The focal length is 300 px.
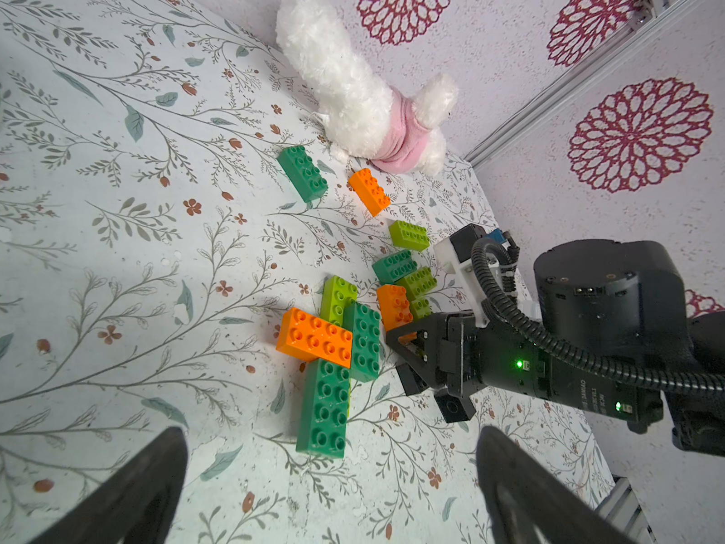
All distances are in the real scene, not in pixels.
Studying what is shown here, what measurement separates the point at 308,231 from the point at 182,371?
0.19 meters

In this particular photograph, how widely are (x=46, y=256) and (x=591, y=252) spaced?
368mm

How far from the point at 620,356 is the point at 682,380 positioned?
0.091ft

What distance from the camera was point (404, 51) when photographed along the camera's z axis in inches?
22.94

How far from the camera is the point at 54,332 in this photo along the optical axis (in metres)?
0.17

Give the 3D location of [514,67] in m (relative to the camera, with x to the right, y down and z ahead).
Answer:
(0.319, -0.406, 0.672)

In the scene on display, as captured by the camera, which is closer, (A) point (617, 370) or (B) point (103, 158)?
(A) point (617, 370)

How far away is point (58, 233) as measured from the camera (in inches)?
7.63

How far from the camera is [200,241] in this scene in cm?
26.0

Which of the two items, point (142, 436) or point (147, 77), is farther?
point (147, 77)

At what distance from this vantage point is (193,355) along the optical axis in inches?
8.65

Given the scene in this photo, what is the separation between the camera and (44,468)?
0.15m

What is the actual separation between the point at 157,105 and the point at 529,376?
1.365ft

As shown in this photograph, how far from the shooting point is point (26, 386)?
0.513 feet

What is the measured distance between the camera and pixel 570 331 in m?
0.21

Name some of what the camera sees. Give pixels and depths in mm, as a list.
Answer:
- orange brick [316,336]: 255 mm

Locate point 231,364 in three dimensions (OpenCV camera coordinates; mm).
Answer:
(-106, 69, 235)

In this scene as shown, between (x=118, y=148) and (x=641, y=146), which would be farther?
(x=641, y=146)
